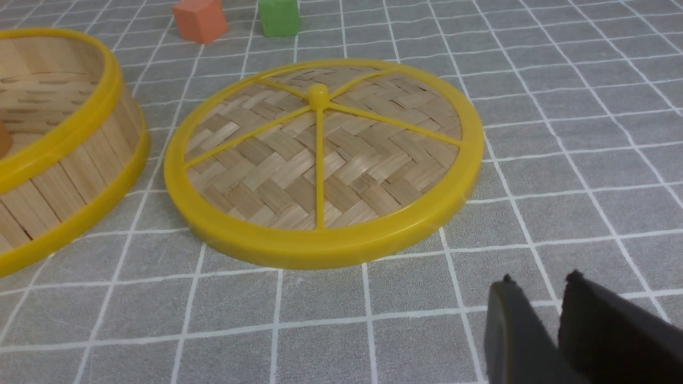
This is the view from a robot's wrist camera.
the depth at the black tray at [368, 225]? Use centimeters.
Not in frame
Where in the image can you see the lid?
[320, 159]
